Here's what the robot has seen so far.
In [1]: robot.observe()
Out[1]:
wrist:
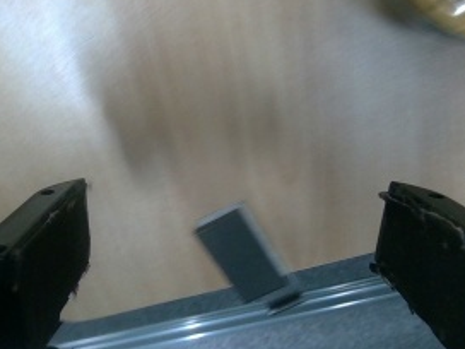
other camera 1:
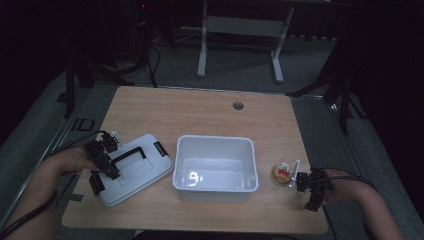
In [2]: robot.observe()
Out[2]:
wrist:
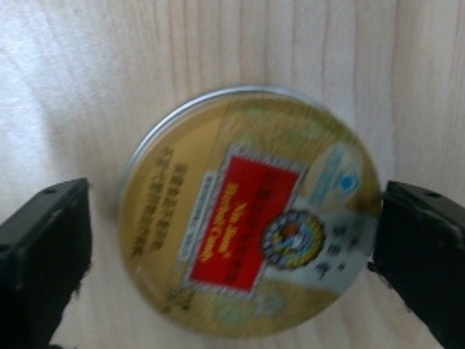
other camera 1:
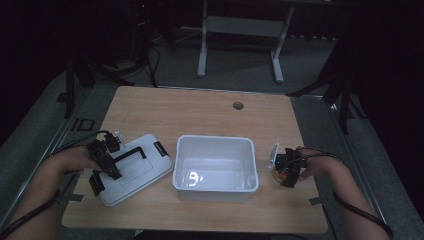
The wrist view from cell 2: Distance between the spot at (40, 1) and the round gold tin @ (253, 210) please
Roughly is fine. 77 millimetres.
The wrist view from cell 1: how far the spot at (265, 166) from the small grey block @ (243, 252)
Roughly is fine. 39 millimetres.
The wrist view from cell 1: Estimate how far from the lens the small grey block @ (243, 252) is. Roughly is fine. 155 millimetres.
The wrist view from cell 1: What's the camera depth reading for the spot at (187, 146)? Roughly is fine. 131 millimetres.
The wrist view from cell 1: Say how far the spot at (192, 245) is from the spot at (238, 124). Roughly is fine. 54 millimetres.
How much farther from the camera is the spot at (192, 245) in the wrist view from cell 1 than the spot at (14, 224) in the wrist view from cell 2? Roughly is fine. 82 millimetres.
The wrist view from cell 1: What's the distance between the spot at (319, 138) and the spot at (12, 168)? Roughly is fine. 110 millimetres.
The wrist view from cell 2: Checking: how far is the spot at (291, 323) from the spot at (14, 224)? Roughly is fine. 81 millimetres.
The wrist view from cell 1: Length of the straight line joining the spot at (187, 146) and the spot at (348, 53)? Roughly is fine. 60 millimetres.
